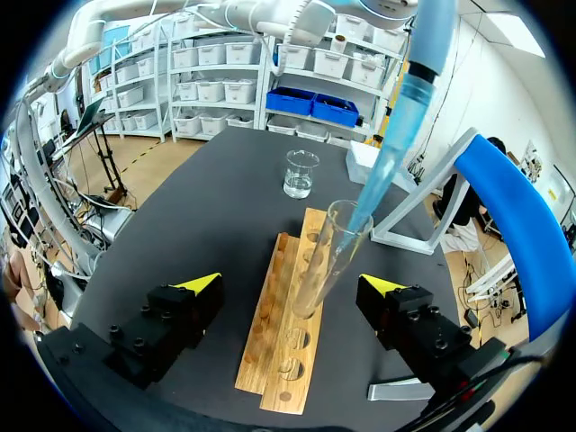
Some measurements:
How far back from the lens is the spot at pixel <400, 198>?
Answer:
1.5 ft
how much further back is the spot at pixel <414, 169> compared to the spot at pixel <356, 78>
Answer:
3.0 ft
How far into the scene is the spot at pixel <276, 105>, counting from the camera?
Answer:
5.0 ft
